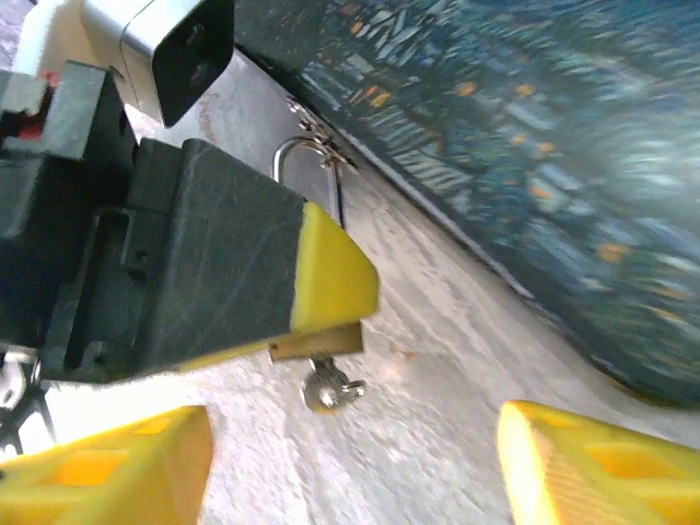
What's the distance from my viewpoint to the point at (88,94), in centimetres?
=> 9 centimetres or so.
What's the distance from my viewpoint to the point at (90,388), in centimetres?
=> 27 centimetres or so.
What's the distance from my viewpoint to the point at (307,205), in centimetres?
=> 11 centimetres or so.
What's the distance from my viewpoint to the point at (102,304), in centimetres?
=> 10 centimetres or so.
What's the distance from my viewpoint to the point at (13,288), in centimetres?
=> 8 centimetres or so.
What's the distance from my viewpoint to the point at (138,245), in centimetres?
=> 10 centimetres or so.
